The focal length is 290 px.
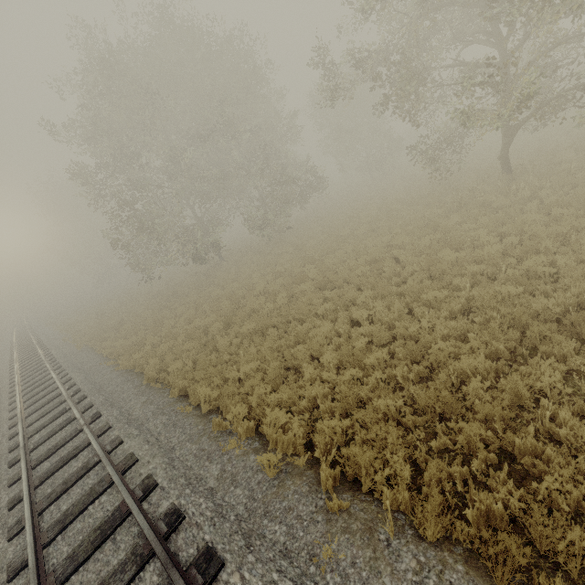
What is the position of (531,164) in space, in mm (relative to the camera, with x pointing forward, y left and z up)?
(14344, -11722, 6253)

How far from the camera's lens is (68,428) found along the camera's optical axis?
946cm

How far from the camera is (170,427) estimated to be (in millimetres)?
7527

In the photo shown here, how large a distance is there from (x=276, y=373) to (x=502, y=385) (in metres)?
5.07

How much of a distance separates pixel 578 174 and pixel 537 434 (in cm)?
1180

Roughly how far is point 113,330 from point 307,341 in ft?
58.6

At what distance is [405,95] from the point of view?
43.4 ft

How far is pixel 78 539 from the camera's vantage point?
5.38m

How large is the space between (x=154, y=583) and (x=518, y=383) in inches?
248

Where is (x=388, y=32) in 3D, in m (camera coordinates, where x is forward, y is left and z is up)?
(14.03, -4.58, 12.47)

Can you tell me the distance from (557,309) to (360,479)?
17.3ft

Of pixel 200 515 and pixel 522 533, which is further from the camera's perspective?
pixel 200 515

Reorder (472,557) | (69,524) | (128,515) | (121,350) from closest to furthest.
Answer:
1. (472,557)
2. (128,515)
3. (69,524)
4. (121,350)

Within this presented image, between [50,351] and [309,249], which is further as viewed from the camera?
[50,351]

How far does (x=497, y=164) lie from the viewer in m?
17.8

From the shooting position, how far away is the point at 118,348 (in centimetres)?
1633

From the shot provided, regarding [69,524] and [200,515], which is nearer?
[200,515]

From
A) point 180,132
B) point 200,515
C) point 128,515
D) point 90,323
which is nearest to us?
point 200,515

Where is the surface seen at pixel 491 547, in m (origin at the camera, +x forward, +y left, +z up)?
(3.21, -2.18, -2.79)

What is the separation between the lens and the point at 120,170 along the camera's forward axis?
1995cm

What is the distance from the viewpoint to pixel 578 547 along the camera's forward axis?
3.06 meters

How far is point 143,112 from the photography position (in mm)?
17453

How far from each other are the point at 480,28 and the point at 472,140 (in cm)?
2046
